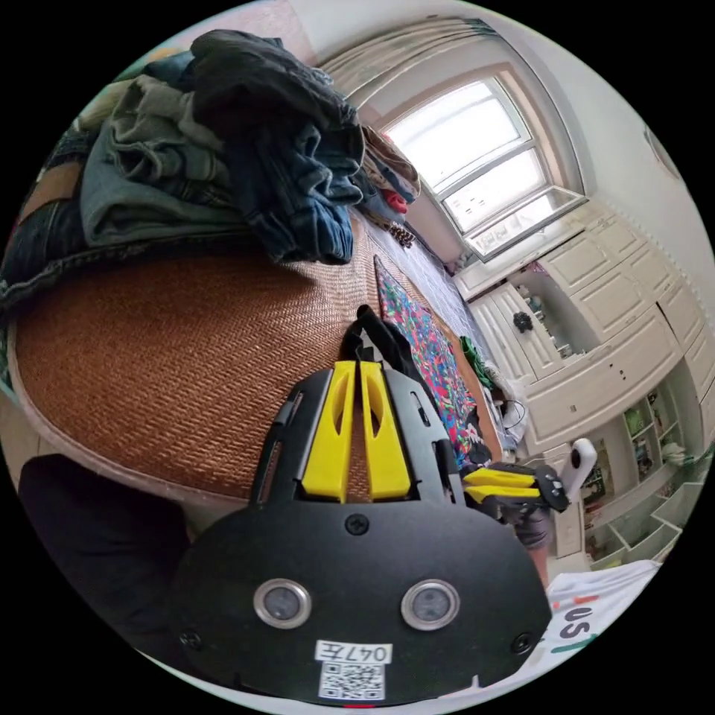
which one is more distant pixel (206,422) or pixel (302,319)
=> pixel (302,319)
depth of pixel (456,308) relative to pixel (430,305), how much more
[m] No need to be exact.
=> 1.08
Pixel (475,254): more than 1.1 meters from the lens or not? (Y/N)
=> Y
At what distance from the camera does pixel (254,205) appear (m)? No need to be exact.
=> 0.16
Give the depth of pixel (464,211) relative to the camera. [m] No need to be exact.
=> 2.72
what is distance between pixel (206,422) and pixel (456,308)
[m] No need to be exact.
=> 2.57
